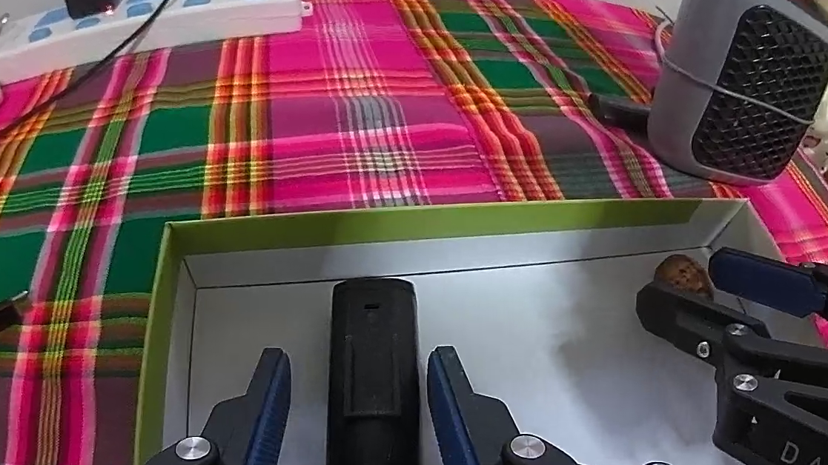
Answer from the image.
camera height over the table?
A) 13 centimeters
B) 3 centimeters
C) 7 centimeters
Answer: A
